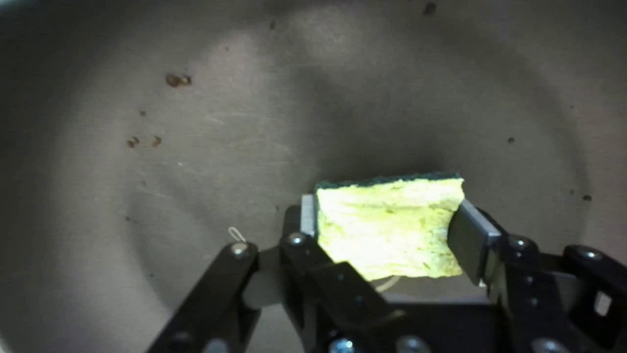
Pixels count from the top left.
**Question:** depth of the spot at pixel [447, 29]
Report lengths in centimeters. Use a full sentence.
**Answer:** Seen from the camera, the spot at pixel [447, 29] lies at a depth of 13.8 centimeters.

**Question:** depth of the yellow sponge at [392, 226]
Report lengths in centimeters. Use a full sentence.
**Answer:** Seen from the camera, the yellow sponge at [392, 226] lies at a depth of 15.6 centimeters.

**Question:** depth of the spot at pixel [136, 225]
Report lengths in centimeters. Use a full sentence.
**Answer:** Seen from the camera, the spot at pixel [136, 225] lies at a depth of 18.8 centimeters.

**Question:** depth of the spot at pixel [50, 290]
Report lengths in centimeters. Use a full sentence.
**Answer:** Seen from the camera, the spot at pixel [50, 290] lies at a depth of 17.8 centimeters.

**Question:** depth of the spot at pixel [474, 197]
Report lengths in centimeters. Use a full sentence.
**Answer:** Seen from the camera, the spot at pixel [474, 197] lies at a depth of 17.0 centimeters.

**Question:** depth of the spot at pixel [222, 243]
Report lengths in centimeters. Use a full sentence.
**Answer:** Seen from the camera, the spot at pixel [222, 243] lies at a depth of 19.1 centimeters.

